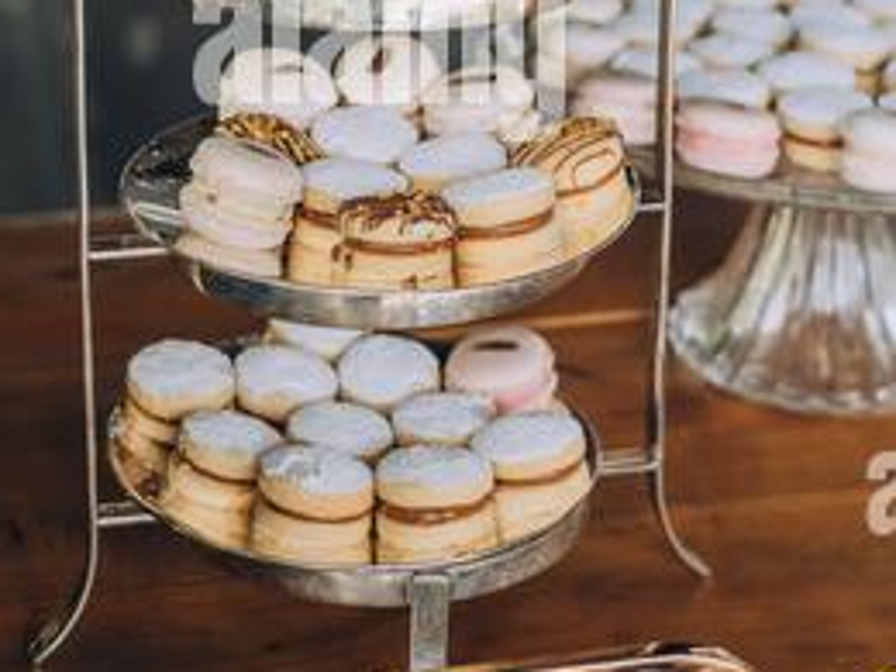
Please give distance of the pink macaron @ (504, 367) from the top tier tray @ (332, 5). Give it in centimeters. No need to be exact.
~17 centimeters
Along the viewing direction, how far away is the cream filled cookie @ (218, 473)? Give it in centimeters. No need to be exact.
Close to 132 centimeters.
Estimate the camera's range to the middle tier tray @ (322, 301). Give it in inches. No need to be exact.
About 51 inches.
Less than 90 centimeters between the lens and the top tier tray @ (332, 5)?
no
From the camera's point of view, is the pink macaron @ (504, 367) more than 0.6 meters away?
yes
